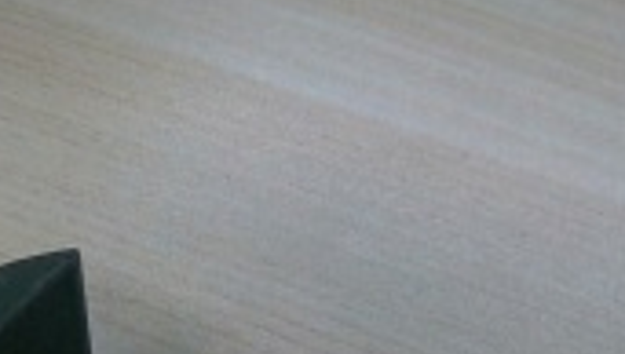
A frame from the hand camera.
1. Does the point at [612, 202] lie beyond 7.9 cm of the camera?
Yes
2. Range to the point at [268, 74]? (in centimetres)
12.8
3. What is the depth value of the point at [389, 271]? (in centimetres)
10.5
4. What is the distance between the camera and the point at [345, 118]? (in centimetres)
12.0
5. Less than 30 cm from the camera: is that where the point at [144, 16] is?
Yes
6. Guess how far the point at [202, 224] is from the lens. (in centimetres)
11.1
